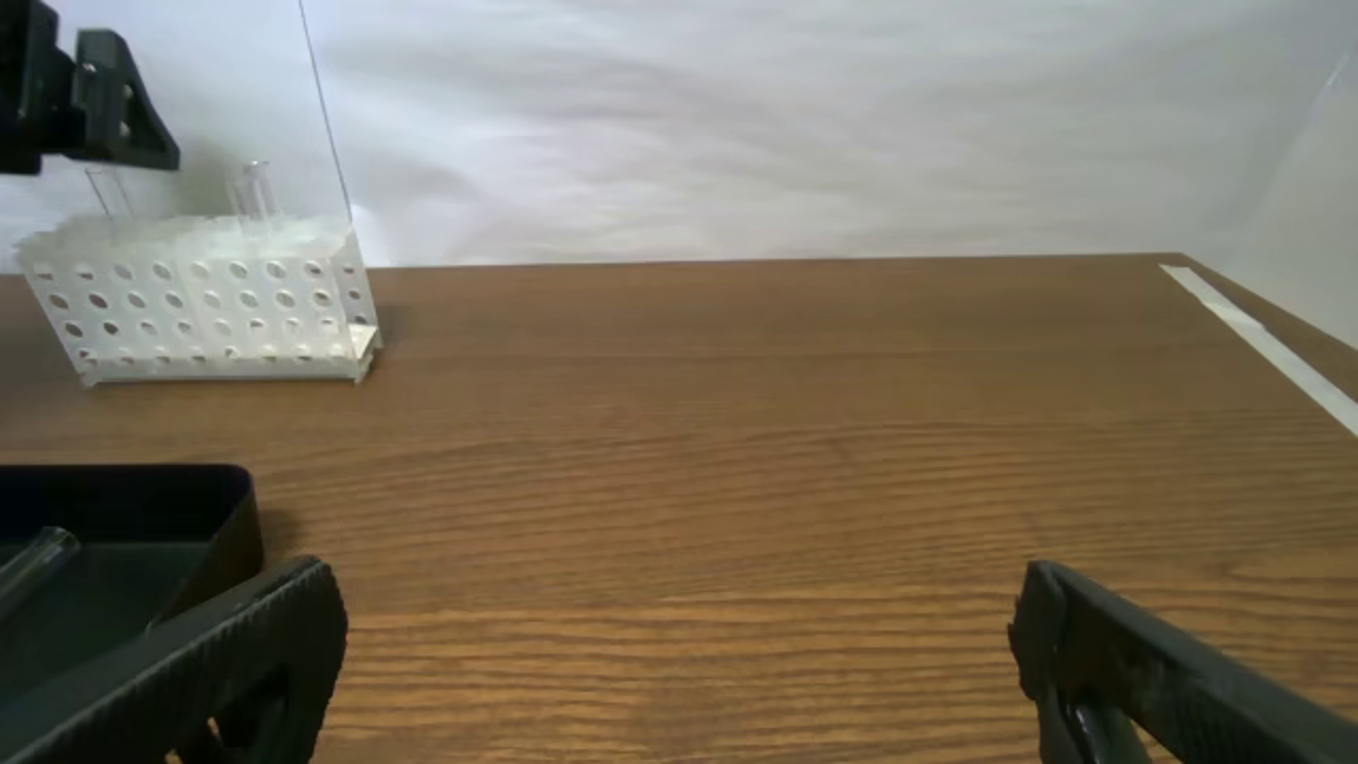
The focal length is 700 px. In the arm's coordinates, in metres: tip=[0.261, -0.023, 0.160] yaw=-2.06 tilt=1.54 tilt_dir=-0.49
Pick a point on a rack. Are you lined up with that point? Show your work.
Rack: at (206, 298)
Where the gripper would land if lowered vertically: below the picture
Error right in the picture: about -0.295 m
Error up in the picture: about 0.319 m
Picture right, in the arm's axes = (cos(yaw), sin(yaw)) = (cos(-2.06), sin(-2.06)) = (-0.470, -0.883)
Picture up, in the arm's axes = (-sin(yaw), cos(yaw)) = (0.883, -0.470)
Move = error right * picture right + error up * picture up = -0.295 * (-0.470, -0.883) + 0.319 * (0.883, -0.470) = (0.420, 0.111) m
Target = tip + move = (0.261, -0.023) + (0.420, 0.111) = (0.681, 0.088) m
Length of the move = sqrt(0.420^2 + 0.111^2) = 0.434 m
Lined up (within 0.02 m)? 0.434 >= 0.02, so no
